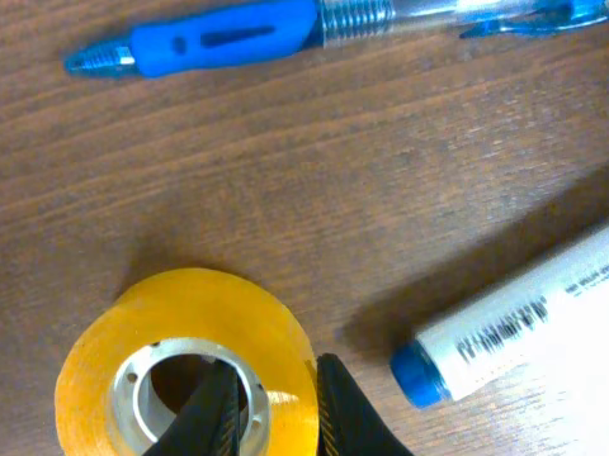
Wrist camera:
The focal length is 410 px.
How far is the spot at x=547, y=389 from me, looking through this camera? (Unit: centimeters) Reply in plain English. Depth: 10.8 cm.
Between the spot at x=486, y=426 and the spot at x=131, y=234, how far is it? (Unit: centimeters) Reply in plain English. Just about 10.4 cm.
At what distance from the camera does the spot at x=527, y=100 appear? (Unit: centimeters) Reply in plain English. 10.3 cm, roughly.
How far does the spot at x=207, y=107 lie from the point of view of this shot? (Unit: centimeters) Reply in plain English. It's about 10.0 cm away.
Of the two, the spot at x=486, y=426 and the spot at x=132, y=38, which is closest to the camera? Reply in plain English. That's the spot at x=132, y=38.
